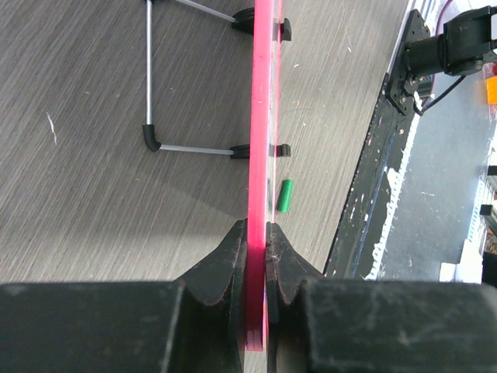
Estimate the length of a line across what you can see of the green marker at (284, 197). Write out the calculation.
True size: about 4.2 cm
Edges: (281, 212), (288, 179)
Size in the image = sqrt((288 - 281)^2 + (212 - 179)^2) = 34 px
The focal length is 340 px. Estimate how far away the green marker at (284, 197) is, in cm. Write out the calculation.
Depth = focal length * true size / size in the image = 340 * 4.2 / 34 = 42.0 cm
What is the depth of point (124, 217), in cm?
30.8
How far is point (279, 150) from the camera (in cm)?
37.9
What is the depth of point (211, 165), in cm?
36.4
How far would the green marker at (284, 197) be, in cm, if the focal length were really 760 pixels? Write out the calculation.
Depth = focal length * true size / size in the image = 760 * 4.2 / 34 = 93.9 cm
